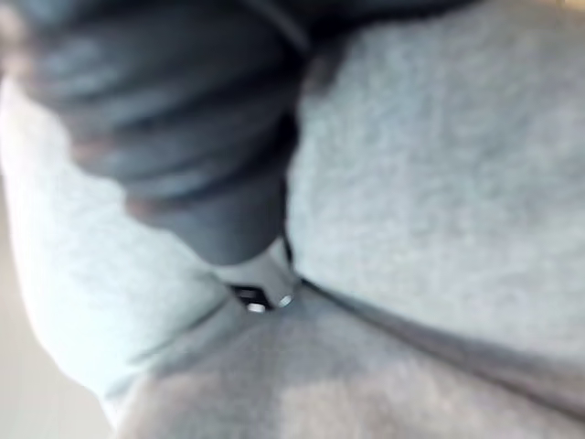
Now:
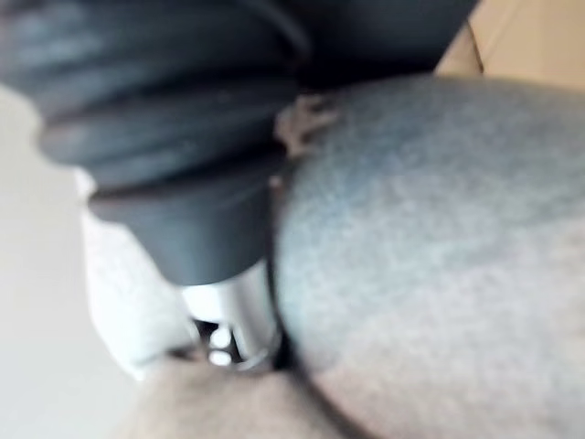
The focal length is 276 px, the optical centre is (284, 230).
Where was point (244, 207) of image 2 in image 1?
on the gripper
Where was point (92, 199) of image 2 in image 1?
on the gripper
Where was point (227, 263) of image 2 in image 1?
on the gripper
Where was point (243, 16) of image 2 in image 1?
on the gripper
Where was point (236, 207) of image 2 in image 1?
on the gripper
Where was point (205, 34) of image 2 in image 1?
on the gripper
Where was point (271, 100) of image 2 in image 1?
on the gripper
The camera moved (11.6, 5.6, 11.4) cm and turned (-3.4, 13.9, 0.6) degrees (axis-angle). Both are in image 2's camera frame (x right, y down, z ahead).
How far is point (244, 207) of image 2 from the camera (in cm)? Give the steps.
Same point in image 1: it moves with the camera, so can't triangulate
Depth by eye ≈ 5.2 cm
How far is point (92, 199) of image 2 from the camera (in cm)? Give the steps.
Same point in image 1: it moves with the camera, so can't triangulate
Depth by eye ≈ 5.2 cm
